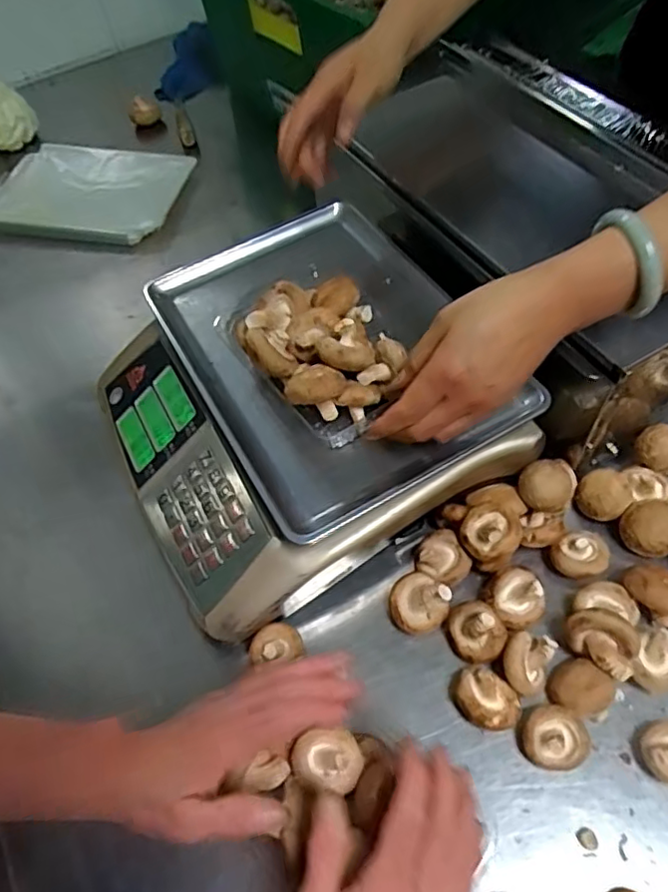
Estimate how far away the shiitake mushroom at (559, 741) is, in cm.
43.4
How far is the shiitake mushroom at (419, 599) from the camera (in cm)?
48.8
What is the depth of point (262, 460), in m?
0.520
